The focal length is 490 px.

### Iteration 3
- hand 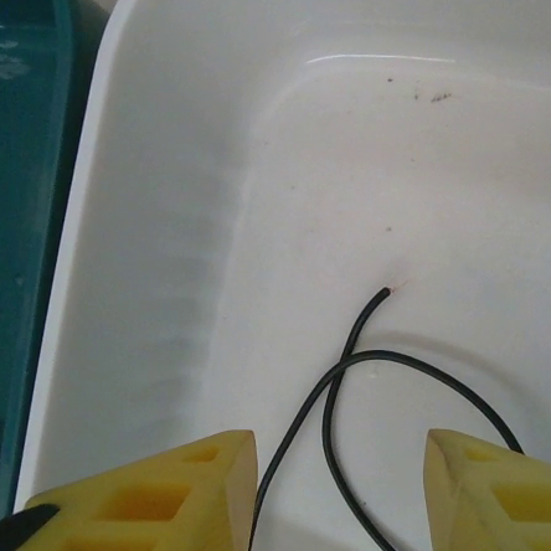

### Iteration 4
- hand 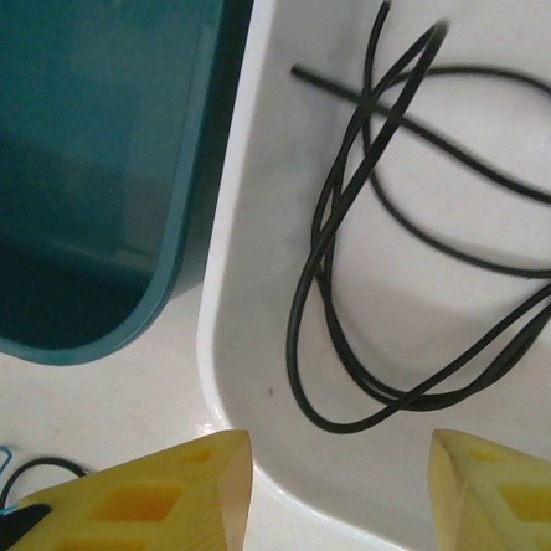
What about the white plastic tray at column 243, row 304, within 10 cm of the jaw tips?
yes
